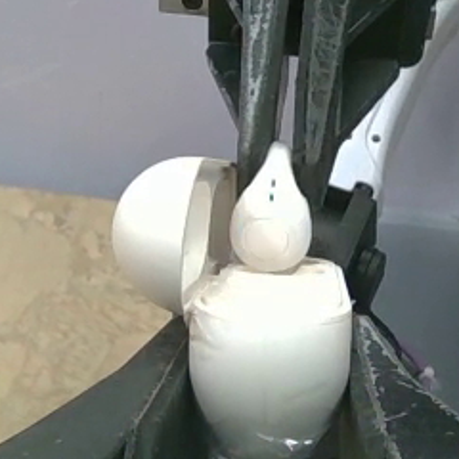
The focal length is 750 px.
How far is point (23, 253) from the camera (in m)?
0.606
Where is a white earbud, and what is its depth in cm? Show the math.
Position in the image: (270, 226)
Endpoints: (234, 207), (308, 207)
Apparent span = 308 - 234 = 74 px
Physical span ≈ 1.4 cm
Distance from the camera = focal length × physical span / apparent span = 750 × 1.4 / 74 = 14.2 cm
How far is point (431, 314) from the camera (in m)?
0.638
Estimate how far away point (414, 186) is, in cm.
79.8
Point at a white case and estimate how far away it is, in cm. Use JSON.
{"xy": [264, 366], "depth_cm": 10.1}
